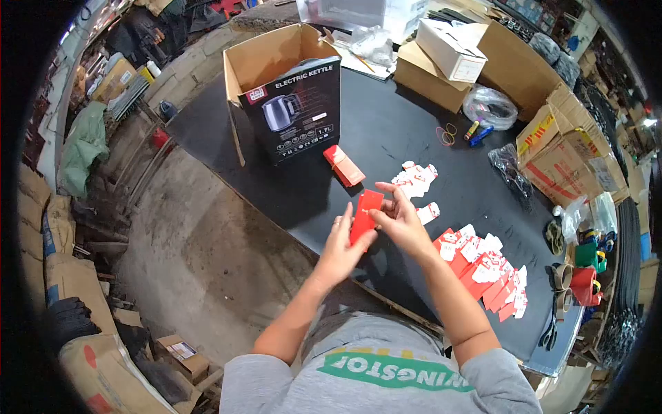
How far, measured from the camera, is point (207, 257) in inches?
44.68

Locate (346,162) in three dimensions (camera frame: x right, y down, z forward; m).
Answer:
(0.007, -0.092, 0.455)

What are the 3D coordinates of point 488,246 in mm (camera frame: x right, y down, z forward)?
(338, 98, 400)

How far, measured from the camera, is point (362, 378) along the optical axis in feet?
0.66

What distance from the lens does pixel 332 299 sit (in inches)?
19.02

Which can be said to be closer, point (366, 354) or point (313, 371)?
point (313, 371)

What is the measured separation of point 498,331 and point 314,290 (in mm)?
485

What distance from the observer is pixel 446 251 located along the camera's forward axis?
40.9cm

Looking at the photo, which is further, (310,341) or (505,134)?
(505,134)

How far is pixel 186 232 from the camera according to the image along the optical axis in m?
1.18

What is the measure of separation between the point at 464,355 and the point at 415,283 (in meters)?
0.19

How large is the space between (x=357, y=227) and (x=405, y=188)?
0.15 metres

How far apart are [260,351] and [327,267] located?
0.697 ft

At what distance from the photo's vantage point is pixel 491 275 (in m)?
0.38

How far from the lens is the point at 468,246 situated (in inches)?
15.81

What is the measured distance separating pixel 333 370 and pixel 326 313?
25.4 cm

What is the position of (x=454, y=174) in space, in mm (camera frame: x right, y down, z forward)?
(286, -77, 484)

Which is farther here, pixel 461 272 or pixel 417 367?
pixel 461 272

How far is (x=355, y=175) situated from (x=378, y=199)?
0.345 feet

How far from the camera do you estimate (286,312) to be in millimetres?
291

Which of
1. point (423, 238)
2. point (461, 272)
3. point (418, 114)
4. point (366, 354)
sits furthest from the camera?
point (418, 114)

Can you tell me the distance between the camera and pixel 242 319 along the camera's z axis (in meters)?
1.01

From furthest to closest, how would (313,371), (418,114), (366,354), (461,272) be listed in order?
1. (418,114)
2. (461,272)
3. (366,354)
4. (313,371)
